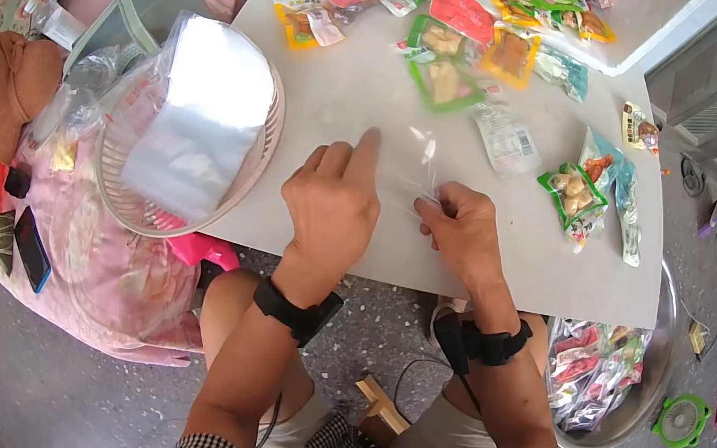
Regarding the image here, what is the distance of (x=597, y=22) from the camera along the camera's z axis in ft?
1.268

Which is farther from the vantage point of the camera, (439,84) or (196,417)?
(439,84)

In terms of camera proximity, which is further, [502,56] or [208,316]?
[502,56]

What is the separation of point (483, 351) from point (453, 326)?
4.3 centimetres

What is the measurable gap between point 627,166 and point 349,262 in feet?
1.540

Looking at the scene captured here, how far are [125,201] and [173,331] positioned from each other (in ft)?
0.789

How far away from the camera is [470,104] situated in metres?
0.393

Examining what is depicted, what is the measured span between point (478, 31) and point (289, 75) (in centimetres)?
28.2

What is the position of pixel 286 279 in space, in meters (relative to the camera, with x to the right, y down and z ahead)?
(-0.063, 0.048, 0.277)

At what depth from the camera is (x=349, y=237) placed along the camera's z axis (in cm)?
25.2

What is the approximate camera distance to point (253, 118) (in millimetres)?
363

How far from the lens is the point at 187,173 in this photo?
33.9 cm

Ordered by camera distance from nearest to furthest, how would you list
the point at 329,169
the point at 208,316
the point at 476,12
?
the point at 329,169 < the point at 208,316 < the point at 476,12

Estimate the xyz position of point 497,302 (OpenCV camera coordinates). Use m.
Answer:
(0.131, 0.075, 0.284)

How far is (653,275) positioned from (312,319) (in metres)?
0.538

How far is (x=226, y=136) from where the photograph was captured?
35.9 cm

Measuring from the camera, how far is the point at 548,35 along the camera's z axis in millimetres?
401

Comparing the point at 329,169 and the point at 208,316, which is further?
the point at 208,316

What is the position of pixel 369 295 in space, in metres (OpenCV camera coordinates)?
(0.026, 0.179, 0.806)

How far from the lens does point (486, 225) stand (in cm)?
29.3

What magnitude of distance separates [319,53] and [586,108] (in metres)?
0.427

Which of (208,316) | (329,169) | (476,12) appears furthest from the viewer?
(476,12)

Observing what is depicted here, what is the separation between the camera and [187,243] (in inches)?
13.71
